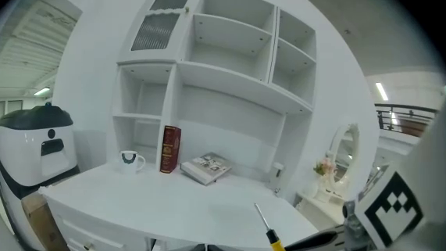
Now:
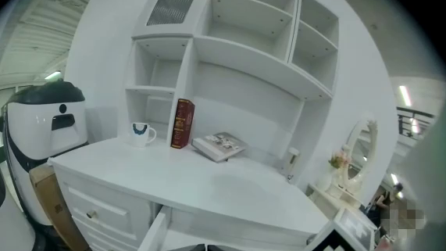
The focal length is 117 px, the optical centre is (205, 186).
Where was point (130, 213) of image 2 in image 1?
[126, 245]
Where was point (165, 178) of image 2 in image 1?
[157, 211]
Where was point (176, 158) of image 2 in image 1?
[166, 184]
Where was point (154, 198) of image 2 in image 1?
[149, 234]
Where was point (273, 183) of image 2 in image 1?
[261, 200]
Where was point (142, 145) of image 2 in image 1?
[132, 172]
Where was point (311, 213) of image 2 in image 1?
[299, 226]
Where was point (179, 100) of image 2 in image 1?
[165, 127]
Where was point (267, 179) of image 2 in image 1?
[255, 196]
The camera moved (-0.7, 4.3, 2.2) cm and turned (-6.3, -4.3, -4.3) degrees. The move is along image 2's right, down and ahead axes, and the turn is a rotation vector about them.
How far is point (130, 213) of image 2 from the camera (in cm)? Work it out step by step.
In image 1: (126, 245)
Lens distortion: too large to triangulate
Estimated depth ≈ 25.7 cm
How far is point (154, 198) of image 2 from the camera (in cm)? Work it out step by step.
In image 1: (149, 234)
Lens distortion: too large to triangulate
Estimated depth ≈ 22.3 cm
